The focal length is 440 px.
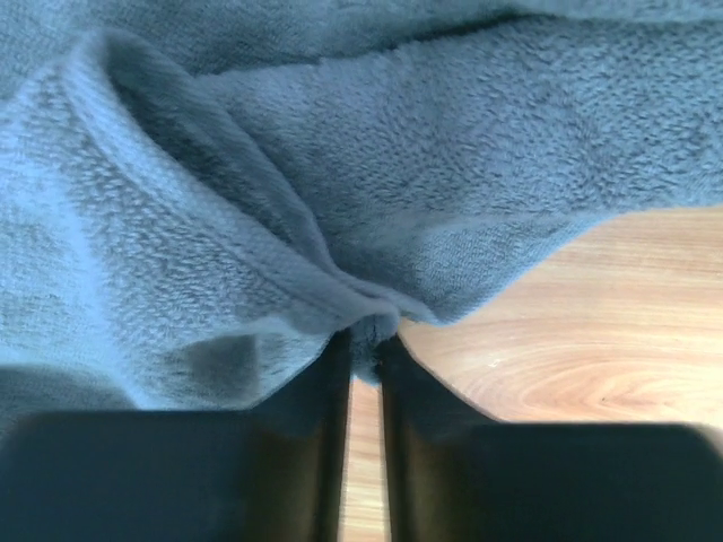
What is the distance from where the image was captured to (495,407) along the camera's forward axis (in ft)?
0.55

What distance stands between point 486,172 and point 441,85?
0.74 inches

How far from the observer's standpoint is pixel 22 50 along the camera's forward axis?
3.73 inches

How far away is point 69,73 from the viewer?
0.07 meters

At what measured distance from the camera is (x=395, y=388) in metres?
0.09

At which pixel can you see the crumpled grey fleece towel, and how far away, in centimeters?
(452, 169), 8.8 centimeters

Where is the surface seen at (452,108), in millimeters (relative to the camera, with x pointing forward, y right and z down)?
(84, 16, -32)

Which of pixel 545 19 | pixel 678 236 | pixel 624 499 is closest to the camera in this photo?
pixel 624 499

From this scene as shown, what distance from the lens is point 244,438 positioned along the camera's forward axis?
0.04 meters

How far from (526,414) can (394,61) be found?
0.451 ft

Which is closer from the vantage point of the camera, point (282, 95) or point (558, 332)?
point (282, 95)

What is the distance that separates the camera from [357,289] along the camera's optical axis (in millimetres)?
112

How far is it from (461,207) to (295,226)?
3.6cm

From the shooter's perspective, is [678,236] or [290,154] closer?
[290,154]

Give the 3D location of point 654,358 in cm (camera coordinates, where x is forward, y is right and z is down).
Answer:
(14.6, 9.5, 2.8)

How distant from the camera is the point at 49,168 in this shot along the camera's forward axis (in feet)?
0.26

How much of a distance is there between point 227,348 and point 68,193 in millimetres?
51

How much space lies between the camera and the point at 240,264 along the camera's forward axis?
0.297 feet
